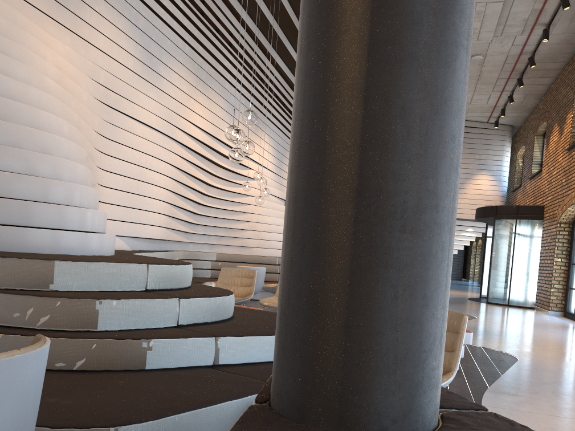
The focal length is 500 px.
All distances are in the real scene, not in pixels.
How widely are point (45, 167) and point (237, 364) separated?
207cm

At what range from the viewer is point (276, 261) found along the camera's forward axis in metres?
11.0

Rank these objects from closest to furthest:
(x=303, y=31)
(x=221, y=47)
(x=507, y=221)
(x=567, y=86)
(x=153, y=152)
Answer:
(x=303, y=31), (x=153, y=152), (x=221, y=47), (x=567, y=86), (x=507, y=221)

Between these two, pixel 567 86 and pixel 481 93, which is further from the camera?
pixel 481 93

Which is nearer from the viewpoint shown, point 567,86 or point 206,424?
point 206,424

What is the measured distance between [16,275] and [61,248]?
2.56ft

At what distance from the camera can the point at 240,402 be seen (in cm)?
221

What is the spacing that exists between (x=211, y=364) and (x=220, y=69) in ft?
22.6

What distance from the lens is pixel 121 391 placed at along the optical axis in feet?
7.04

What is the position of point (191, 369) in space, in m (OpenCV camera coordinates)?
(-0.52, 0.83, 2.64)

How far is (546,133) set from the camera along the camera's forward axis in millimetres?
14351

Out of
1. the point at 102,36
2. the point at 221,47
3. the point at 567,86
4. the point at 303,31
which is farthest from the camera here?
the point at 567,86

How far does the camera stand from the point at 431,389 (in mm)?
987

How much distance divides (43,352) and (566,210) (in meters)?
12.4

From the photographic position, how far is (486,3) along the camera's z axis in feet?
33.0

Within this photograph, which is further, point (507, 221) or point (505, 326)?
point (507, 221)

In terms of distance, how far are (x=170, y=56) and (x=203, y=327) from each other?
16.7ft

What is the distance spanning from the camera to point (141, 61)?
6422mm

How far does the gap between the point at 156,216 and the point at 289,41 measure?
6124mm

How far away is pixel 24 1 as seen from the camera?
4.58 m

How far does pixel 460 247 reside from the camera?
19.7 meters

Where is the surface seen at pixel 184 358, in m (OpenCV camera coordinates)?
(-0.55, 0.77, 2.63)

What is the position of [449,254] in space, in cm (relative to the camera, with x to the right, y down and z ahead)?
(33, 8, 104)
